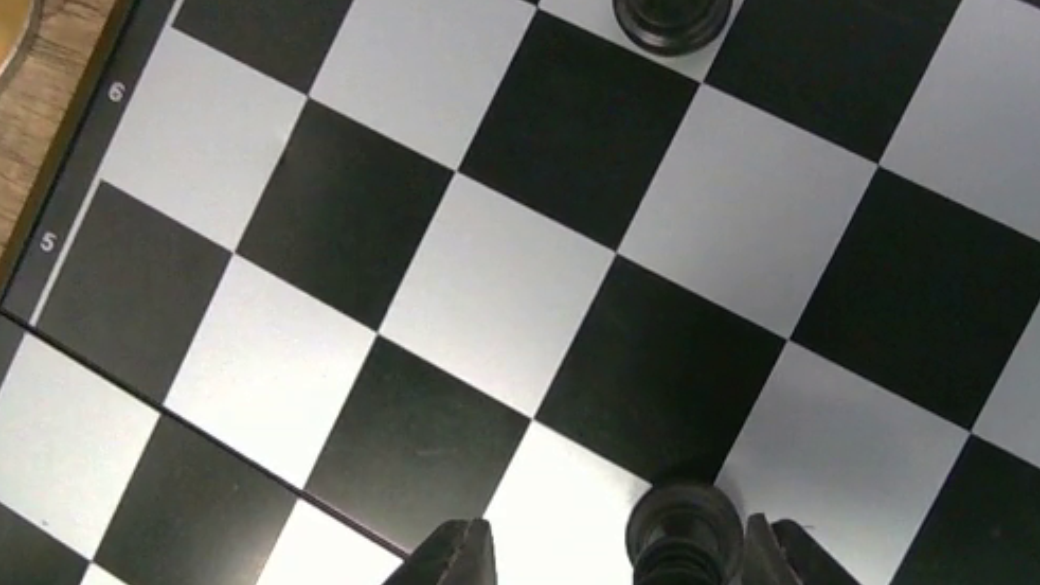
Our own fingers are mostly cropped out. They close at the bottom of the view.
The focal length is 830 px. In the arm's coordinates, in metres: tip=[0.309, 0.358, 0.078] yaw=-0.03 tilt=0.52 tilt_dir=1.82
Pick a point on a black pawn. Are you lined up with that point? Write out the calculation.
Black pawn: pixel (685, 535)
Where the gripper would land: (640, 525)
Error right in the image ~ 0.006 m
Error up in the image ~ -0.001 m
Image right, in the arm's axes = (cos(yaw), sin(yaw)) = (cos(-0.03), sin(-0.03)) = (1.000, -0.030)
Image up, in the arm's axes = (-sin(yaw), cos(yaw)) = (0.030, 1.000)
Move = error right * image right + error up * image up = 0.006 * (1.000, -0.030) + (-0.001) * (0.030, 1.000) = (0.006, -0.001) m
New position = tip + move = (0.309, 0.358) + (0.006, -0.001) = (0.315, 0.357) m
Distance to move = sqrt(0.006**2 + (-0.001)**2) = 0.006 m
Lined up (within 0.02 m)? 0.006 < 0.02, so yes
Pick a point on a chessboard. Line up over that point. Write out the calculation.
Chessboard: pixel (388, 251)
Where the gripper would land: (640, 525)
Error right in the image ~ -0.047 m
Error up in the image ~ 0.042 m
Image right, in the arm's axes = (cos(yaw), sin(yaw)) = (cos(-0.03), sin(-0.03)) = (1.000, -0.030)
Image up, in the arm's axes = (-sin(yaw), cos(yaw)) = (0.030, 1.000)
Move = error right * image right + error up * image up = -0.047 * (1.000, -0.030) + 0.042 * (0.030, 1.000) = (-0.046, 0.043) m
New position = tip + move = (0.309, 0.358) + (-0.046, 0.043) = (0.263, 0.401) m
Distance to move = sqrt((-0.046)**2 + 0.043**2) = 0.063 m
Lined up to begin with (within 0.02 m)? 0.063 >= 0.02, so no
